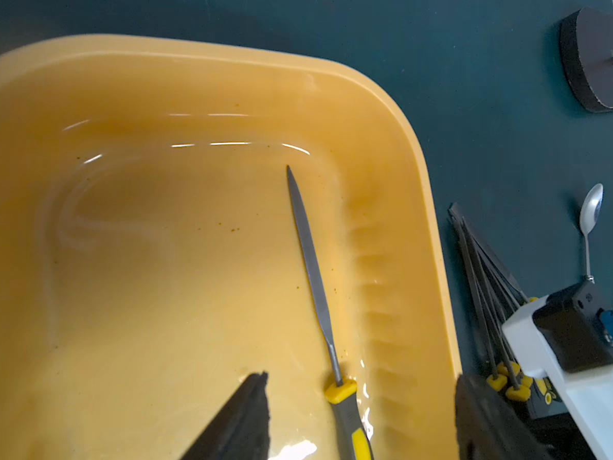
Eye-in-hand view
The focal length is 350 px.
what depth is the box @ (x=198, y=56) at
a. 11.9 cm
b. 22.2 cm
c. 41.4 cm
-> a
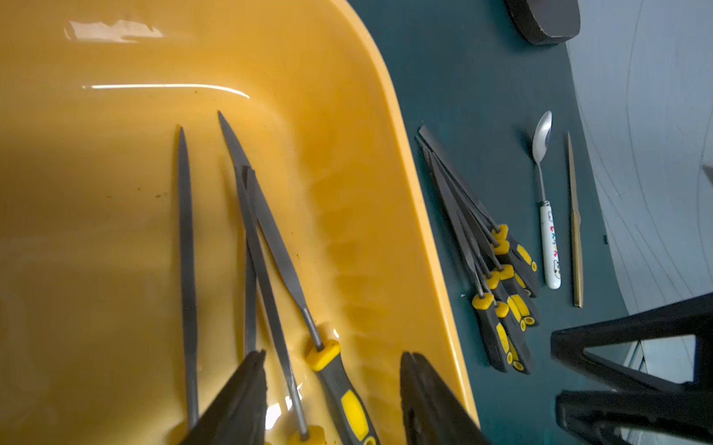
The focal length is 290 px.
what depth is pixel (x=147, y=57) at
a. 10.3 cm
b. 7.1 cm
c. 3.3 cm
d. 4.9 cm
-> a
